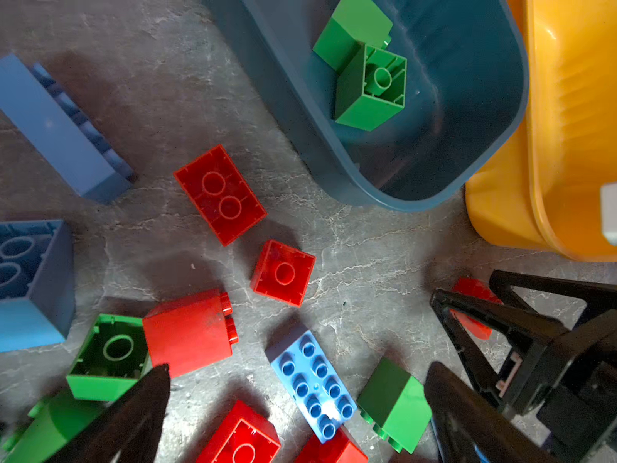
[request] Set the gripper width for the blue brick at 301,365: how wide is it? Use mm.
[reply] 30 millimetres
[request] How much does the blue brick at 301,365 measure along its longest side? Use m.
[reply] 0.066 metres
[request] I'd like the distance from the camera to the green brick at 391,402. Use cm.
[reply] 17.7 centimetres
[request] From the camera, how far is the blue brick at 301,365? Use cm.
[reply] 16.7 centimetres
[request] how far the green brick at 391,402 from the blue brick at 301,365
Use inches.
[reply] 2.7 inches
